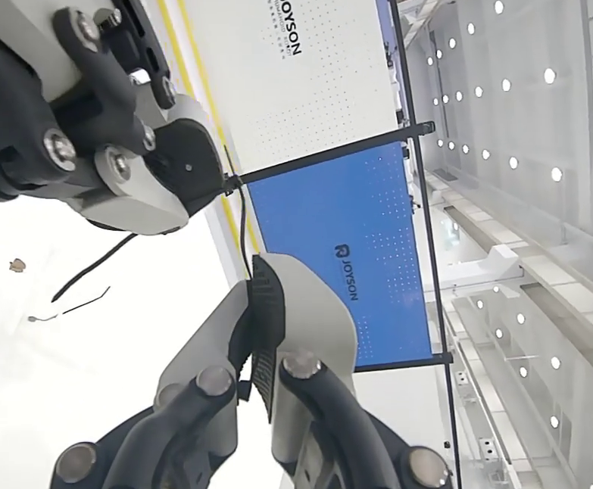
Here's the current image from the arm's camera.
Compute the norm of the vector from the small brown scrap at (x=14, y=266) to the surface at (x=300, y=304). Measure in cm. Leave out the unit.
28.3

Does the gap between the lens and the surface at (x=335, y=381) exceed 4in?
Nope.

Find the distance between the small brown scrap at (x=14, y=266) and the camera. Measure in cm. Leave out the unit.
27.0

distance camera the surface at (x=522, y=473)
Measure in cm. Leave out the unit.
497.0

